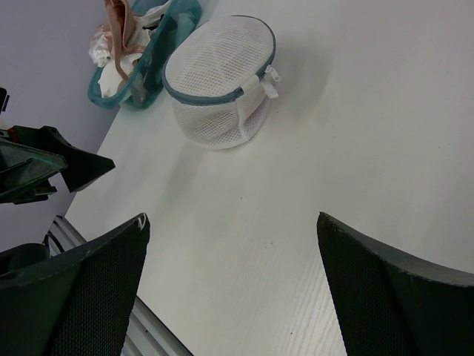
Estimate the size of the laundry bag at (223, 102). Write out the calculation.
Real span ≈ 17.6 cm
Edge pixels: (214, 19), (229, 147)
Span in the image = √((229 - 214)² + (147 - 19)²) = 129 px
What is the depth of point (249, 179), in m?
0.41
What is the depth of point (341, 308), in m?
0.12
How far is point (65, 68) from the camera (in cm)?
73.3
